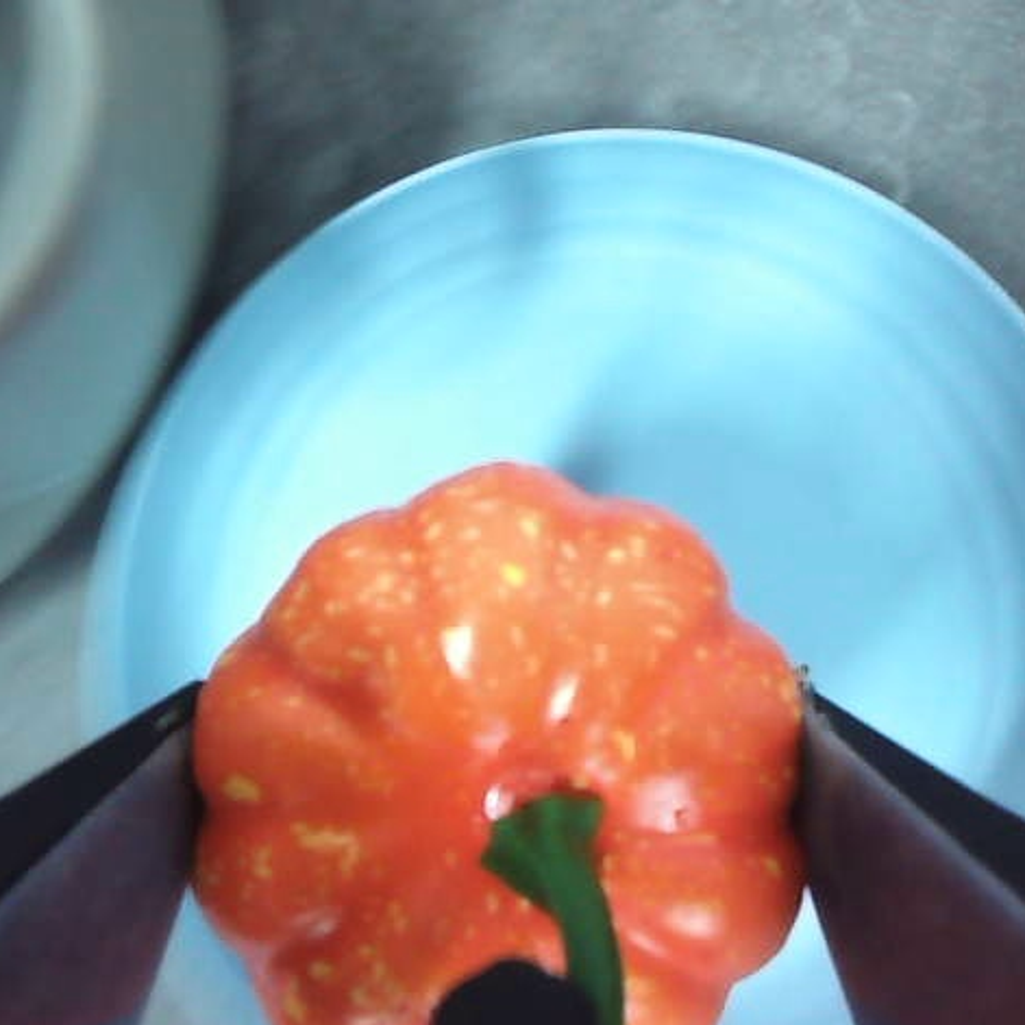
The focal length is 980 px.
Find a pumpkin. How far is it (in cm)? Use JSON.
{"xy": [499, 749], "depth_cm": 10.4}
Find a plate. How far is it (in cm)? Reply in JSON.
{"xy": [830, 392], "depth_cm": 21.2}
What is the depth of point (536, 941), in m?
0.102
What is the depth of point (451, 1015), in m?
0.071
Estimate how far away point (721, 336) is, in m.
0.216
